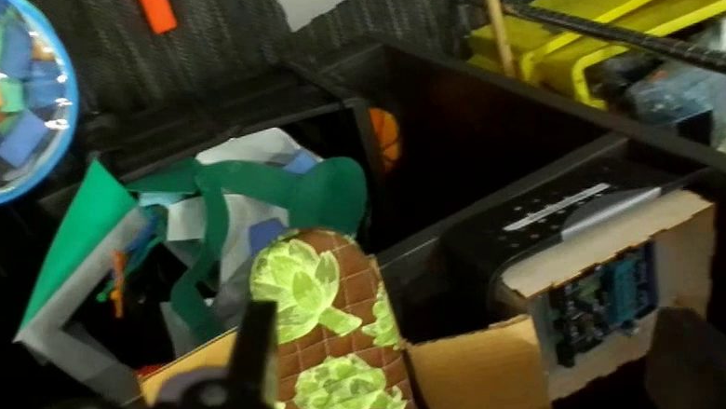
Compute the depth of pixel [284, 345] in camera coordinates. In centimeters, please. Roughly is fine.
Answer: 49 centimeters
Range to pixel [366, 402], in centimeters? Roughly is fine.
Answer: 52 centimeters
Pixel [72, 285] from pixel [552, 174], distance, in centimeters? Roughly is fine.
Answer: 57 centimeters
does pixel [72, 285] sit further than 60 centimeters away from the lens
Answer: yep
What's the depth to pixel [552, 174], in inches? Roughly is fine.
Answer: 29 inches
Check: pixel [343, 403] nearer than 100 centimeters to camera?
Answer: yep
